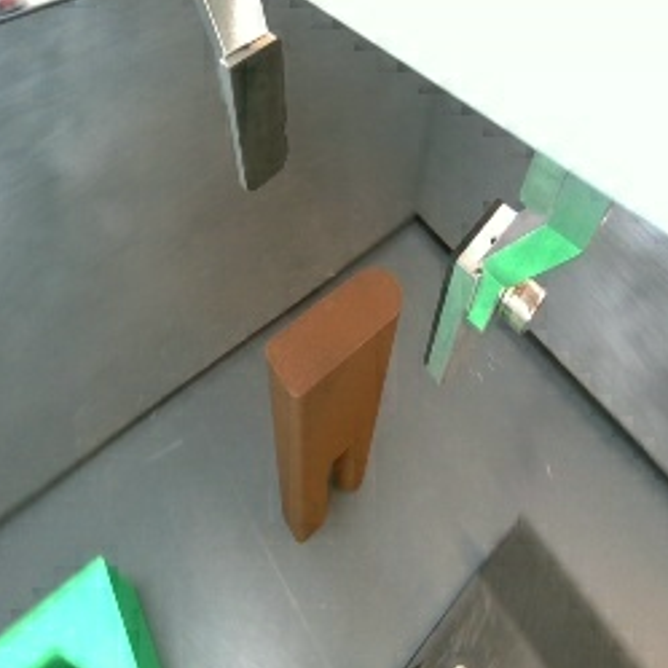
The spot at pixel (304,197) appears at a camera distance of 354 mm.
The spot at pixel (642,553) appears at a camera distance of 288 mm.
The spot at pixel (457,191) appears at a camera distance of 395 mm.
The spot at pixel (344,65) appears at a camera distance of 360 mm.
